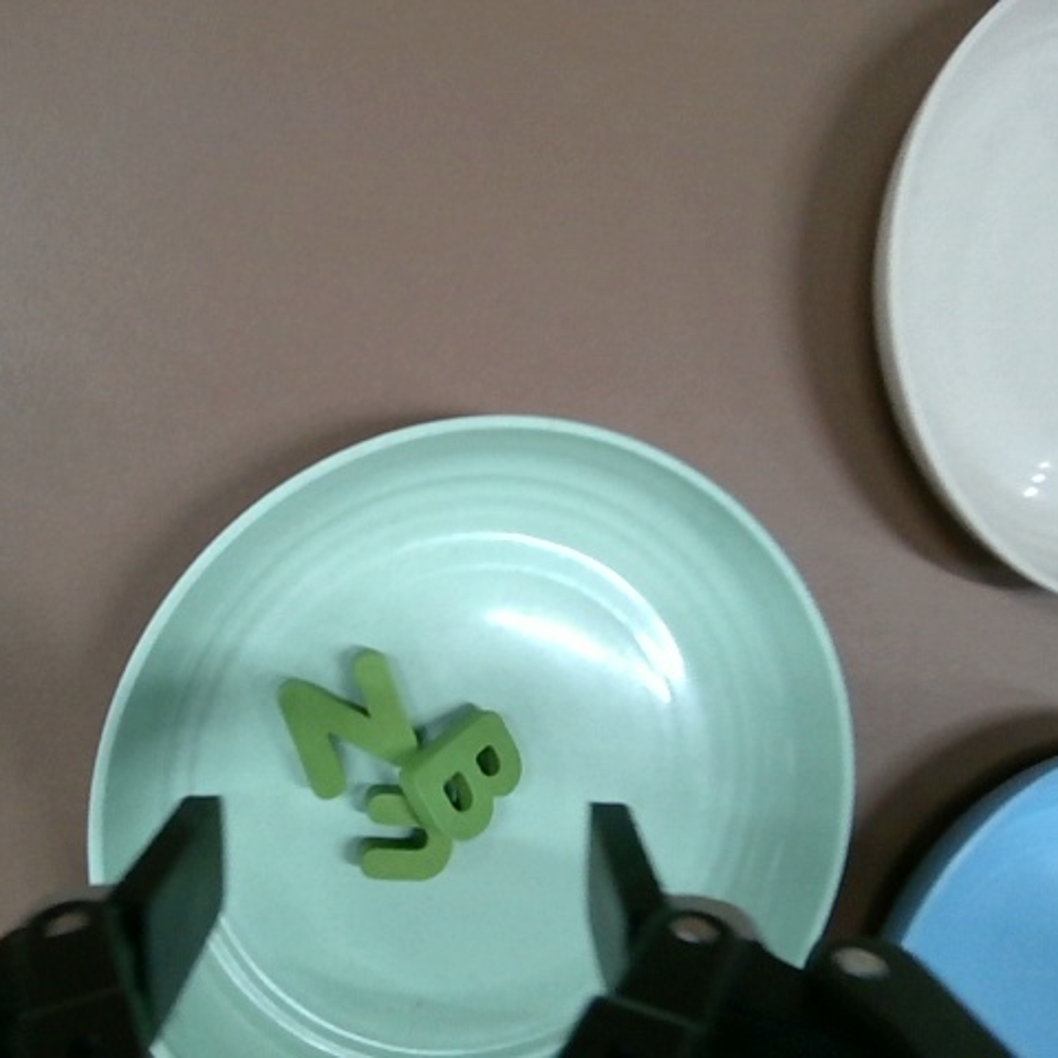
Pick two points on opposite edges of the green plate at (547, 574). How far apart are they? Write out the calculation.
Actual span ≈ 19.2 cm
Edge pixels: (104, 737), (849, 737)
Apparent span = 849 − 104 = 745 px
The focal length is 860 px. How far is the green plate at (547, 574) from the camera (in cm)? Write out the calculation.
Distance = focal length × actual span ÷ apparent span = 860 × 19.2 ÷ 745 = 22.2 cm
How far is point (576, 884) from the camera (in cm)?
24.0
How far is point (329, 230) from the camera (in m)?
0.222
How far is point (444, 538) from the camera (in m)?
0.225
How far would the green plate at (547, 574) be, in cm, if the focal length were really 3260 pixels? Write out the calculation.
Distance = focal length × actual span ÷ apparent span = 3260 × 19.2 ÷ 745 = 84.0 cm
